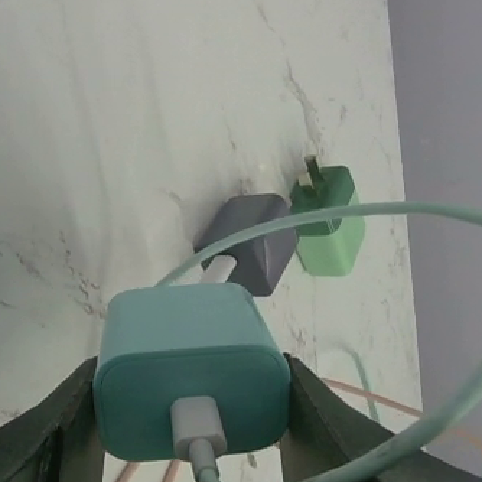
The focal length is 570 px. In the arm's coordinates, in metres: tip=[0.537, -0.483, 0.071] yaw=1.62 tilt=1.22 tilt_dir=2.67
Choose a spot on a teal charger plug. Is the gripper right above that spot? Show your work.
Teal charger plug: at (189, 341)
Where the gripper would land: (72, 368)
Error right in the image ≈ -0.022 m (as if seen from straight overhead; perspective puts the point's pixel right of the landing spot)
Error up in the image ≈ 0.008 m
Image right, in the arm's axes = (cos(yaw), sin(yaw)) = (cos(1.62), sin(1.62)) = (-0.049, 0.999)
Image up, in the arm's axes = (-sin(yaw), cos(yaw)) = (-0.999, -0.049)
Move = error right × image right + error up × image up = -0.022 × (-0.049, 0.999) + 0.008 × (-0.999, -0.049) = (-0.007, -0.022) m
Goal = tip + move = (0.537, -0.483) + (-0.007, -0.022) = (0.530, -0.505) m
Length of the move = √((-0.007)² + (-0.022)²) = 0.023 m
Lined up (within 0.02 m)? 0.023 ≥ 0.02, so no
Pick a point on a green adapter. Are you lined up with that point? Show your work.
Green adapter: at (328, 244)
Where the gripper would land: (72, 368)
Error right in the image ≈ 0.146 m
Error up in the image ≈ 0.056 m
Image right, in the arm's axes = (cos(yaw), sin(yaw)) = (cos(1.62), sin(1.62)) = (-0.049, 0.999)
Image up, in the arm's axes = (-sin(yaw), cos(yaw)) = (-0.999, -0.049)
Move = error right × image right + error up × image up = 0.146 × (-0.049, 0.999) + 0.056 × (-0.999, -0.049) = (-0.063, 0.143) m
Goal = tip + move = (0.537, -0.483) + (-0.063, 0.143) = (0.474, -0.340) m
Length of the move = √((-0.063)² + 0.143²) = 0.156 m
Lined up (within 0.02 m)? 0.156 ≥ 0.02, so no
